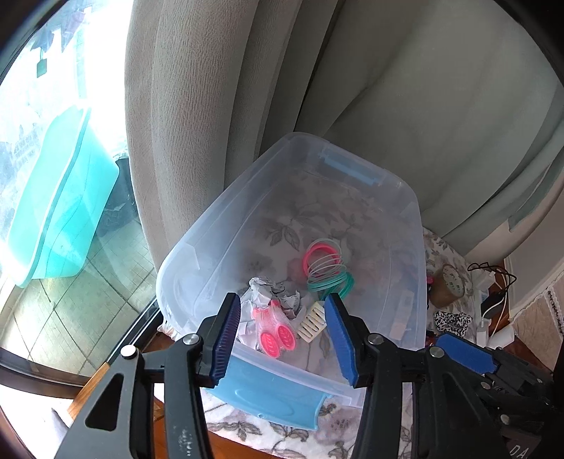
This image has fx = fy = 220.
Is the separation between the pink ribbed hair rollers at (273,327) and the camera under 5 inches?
No
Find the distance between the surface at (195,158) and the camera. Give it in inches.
5
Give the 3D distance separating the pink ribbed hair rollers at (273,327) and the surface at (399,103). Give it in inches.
15
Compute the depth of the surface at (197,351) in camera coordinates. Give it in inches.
3
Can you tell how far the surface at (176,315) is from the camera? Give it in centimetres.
12
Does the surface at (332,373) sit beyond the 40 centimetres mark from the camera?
No
